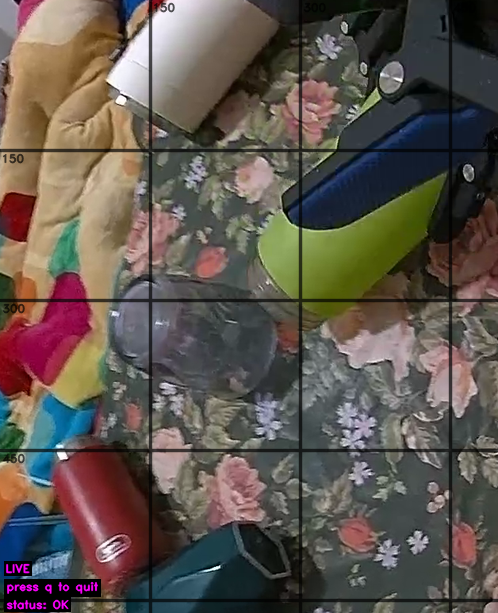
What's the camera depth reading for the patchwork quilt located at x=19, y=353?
roughly 62.1 cm

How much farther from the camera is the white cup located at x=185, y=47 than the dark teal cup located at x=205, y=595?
roughly 10.2 cm

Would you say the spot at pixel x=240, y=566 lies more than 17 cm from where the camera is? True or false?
true

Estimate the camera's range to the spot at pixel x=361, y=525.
roughly 24.7 cm

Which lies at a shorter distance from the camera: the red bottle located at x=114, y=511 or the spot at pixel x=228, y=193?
the red bottle located at x=114, y=511

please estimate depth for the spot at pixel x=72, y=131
roughly 67.3 cm

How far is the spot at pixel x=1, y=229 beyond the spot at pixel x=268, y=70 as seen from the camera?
roughly 39.8 cm

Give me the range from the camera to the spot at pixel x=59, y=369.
roughly 57.6 cm

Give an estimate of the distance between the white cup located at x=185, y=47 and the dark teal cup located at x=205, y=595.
roughly 36.4 cm

